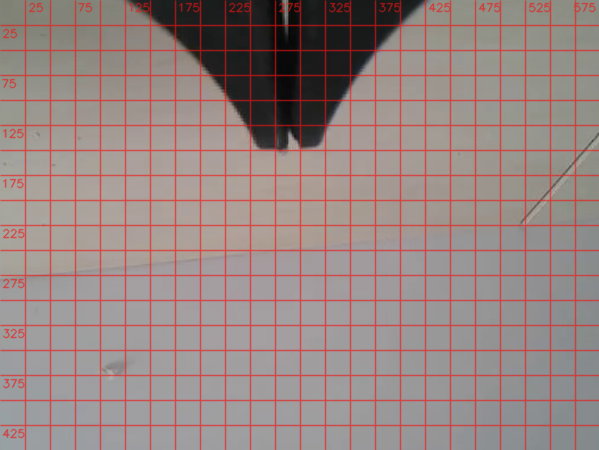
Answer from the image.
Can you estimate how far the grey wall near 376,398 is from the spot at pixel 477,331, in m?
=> approx 0.141 meters
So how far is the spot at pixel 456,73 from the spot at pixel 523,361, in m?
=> Roughly 0.336 meters in a straight line.
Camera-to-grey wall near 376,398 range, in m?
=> About 0.589 meters.
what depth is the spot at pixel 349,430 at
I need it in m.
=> Somewhere near 0.570 meters.
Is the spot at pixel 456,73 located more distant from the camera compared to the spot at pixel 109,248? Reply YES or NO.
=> NO.
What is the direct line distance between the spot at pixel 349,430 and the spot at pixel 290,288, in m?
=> approx 0.169 meters
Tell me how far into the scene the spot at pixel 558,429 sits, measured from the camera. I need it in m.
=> 0.585 meters.
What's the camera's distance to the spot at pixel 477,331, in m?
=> Somewhere near 0.638 meters.
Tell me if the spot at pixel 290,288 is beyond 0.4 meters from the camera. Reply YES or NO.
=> YES.
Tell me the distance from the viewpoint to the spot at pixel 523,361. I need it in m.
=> About 0.624 meters from the camera.
